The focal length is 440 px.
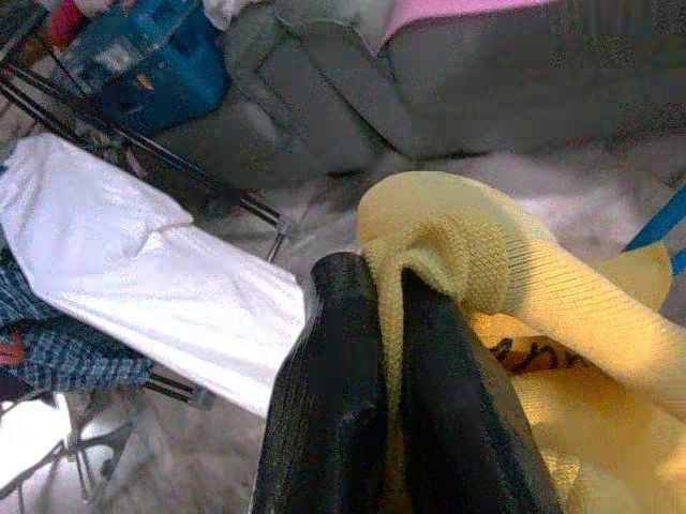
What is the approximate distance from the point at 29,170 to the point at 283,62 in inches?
21.67

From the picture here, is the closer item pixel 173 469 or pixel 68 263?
pixel 68 263

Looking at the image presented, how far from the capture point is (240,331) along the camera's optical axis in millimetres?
761

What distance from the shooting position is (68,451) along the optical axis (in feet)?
3.910

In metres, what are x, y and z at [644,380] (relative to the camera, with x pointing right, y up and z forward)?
(0.058, -0.023, 0.082)

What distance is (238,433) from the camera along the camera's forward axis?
3.518ft

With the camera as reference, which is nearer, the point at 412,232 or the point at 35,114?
the point at 412,232

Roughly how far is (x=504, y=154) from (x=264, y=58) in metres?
0.601

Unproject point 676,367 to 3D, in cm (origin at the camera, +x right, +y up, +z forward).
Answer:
(6.2, -2.0, 8.0)

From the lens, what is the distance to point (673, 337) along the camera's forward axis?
0.265ft

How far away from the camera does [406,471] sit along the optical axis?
6.2 centimetres

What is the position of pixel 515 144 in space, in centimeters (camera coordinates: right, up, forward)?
(37.5, 25.5, 93.9)

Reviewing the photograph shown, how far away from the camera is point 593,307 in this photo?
8.0cm

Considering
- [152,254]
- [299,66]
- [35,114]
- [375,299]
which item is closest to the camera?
[375,299]

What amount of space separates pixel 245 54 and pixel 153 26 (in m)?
0.204

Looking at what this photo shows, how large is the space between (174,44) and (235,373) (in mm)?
755

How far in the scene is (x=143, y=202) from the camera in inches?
30.36

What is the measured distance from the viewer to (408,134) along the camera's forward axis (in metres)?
1.028

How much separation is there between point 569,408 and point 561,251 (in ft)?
0.127

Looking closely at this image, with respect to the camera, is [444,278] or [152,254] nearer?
[444,278]

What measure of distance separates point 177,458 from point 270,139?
886 mm

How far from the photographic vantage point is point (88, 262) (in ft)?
1.995

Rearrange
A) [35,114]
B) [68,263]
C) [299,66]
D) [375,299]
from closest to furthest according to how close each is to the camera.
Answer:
[375,299]
[68,263]
[299,66]
[35,114]
